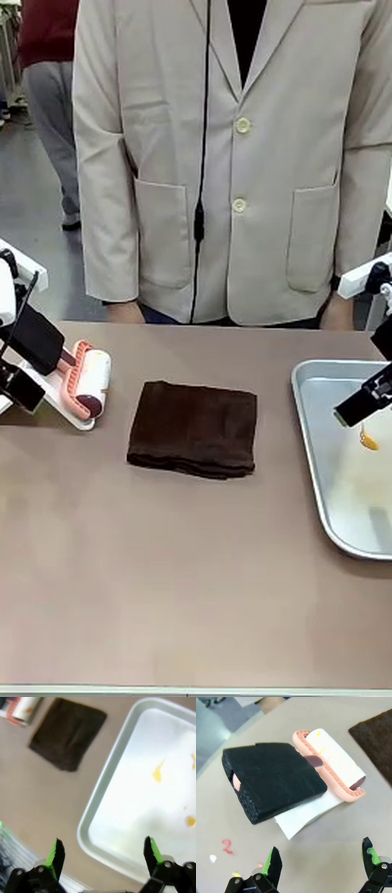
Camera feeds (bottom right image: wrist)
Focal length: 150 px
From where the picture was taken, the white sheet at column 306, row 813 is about 6.2 inches away.
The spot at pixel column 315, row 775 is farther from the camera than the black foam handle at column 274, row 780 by 1.2 inches.
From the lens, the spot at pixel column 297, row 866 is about 9.1 inches away.
